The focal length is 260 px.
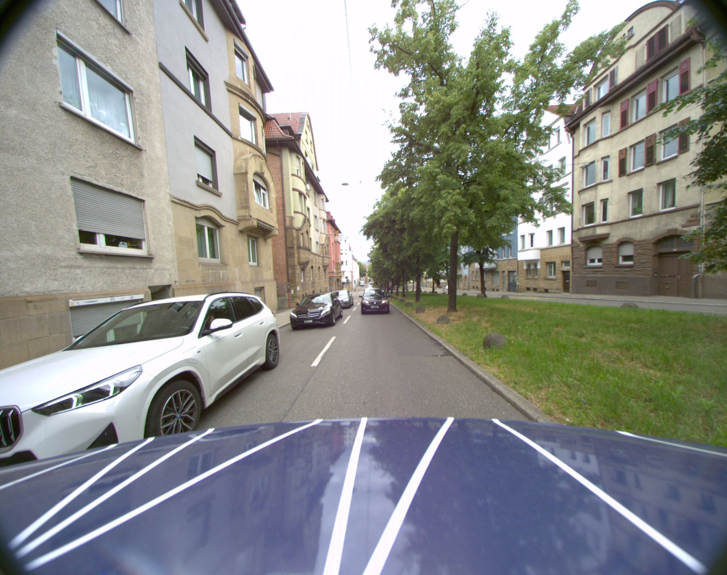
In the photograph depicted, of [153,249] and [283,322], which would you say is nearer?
[153,249]

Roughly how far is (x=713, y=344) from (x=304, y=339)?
9366 mm

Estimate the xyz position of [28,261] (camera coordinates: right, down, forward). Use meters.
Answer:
(-6.56, -0.56, 4.97)

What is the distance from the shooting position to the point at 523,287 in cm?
3098

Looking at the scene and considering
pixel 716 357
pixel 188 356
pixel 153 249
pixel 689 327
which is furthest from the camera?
pixel 153 249

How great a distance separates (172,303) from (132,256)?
1.86 metres

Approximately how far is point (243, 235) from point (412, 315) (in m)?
10.00

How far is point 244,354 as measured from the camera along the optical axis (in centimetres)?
414

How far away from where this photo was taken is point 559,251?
24.8m

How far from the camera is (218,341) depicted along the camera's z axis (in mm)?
3243

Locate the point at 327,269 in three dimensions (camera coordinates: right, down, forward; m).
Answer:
(-5.61, -3.10, 38.60)

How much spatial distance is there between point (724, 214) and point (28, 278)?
496 inches

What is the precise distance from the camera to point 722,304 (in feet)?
40.8

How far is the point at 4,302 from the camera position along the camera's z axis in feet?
15.2

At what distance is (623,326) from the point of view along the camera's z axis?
6482 mm

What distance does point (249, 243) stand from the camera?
580 inches

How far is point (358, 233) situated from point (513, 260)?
25488mm

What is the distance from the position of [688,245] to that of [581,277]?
68.2ft

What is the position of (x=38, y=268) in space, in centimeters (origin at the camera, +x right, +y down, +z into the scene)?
(-656, -44, 513)

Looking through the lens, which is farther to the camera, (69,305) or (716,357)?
(69,305)

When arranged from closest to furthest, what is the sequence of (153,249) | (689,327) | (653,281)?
(689,327), (153,249), (653,281)

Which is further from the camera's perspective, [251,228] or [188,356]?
[251,228]

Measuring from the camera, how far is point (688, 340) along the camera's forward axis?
496cm
